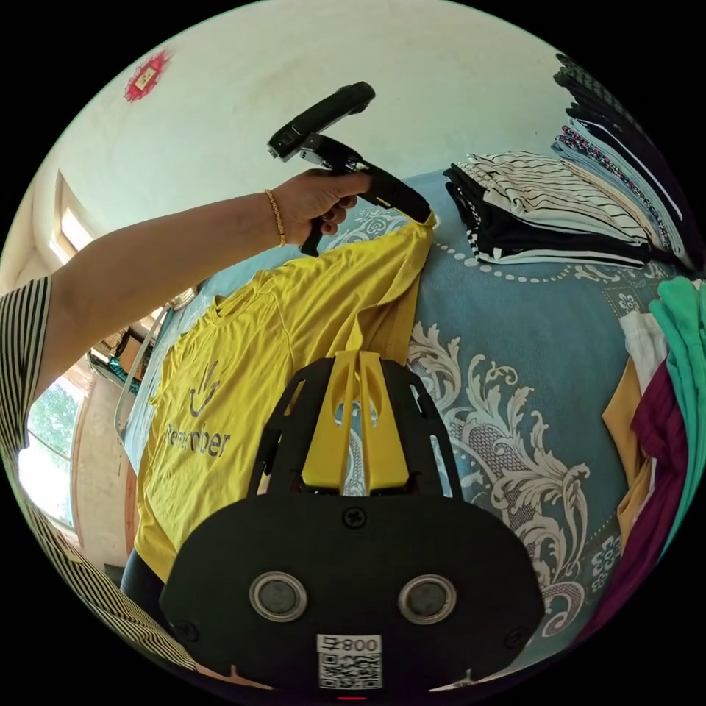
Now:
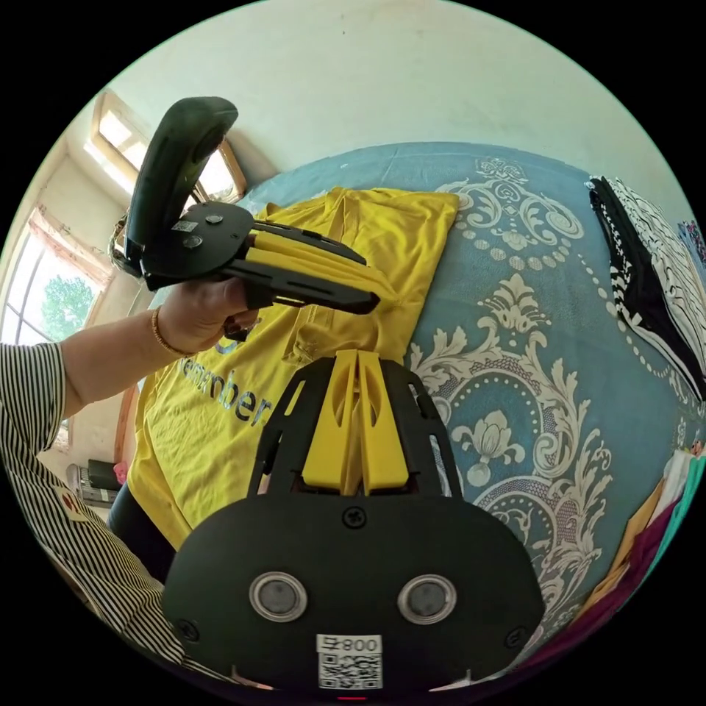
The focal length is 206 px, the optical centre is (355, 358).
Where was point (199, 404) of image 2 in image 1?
[185, 460]
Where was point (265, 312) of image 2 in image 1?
[222, 376]
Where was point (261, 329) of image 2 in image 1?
[221, 386]
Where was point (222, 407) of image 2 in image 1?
[200, 454]
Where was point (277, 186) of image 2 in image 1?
[223, 278]
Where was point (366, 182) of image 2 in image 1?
[279, 261]
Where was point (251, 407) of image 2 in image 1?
[218, 444]
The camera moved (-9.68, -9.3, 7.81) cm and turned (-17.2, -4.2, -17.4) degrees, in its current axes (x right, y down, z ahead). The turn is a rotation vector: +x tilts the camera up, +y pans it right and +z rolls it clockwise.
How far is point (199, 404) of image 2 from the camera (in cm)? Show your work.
Same point in image 1: (185, 460)
Lens distortion: too large to triangulate
Estimated depth: about 33.1 cm
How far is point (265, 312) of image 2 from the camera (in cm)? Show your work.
Same point in image 1: (222, 376)
Lens distortion: too large to triangulate
Estimated depth: about 33.5 cm
